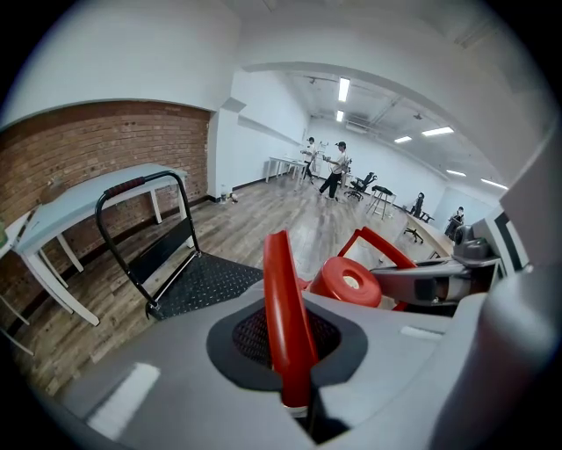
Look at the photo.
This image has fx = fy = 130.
Let me know the depth of pixel (325, 132). I need it in meters. Round it. Just the number.
5.3
Determine whether pixel (292, 125) is positioned farther from the camera than pixel (229, 216).
yes
Say how far pixel (274, 120) is from pixel (169, 179). I need it in meters. Round it. Just the number.
3.2
How much distance separates the camera from pixel (361, 127), in meters? Round it. Just the number.
4.5
What depth does the camera see pixel (302, 117) at, in meters? Round it. Just the number.
4.4
Give the depth of pixel (274, 120) relative to the camera. I need it in meters. Round it. Just the number.
2.8
is pixel (169, 179) closer than 0.3 meters to the camera
no
For the log: distance between pixel (229, 216) and pixel (302, 117), in meters? Round it. Just the number.
5.2
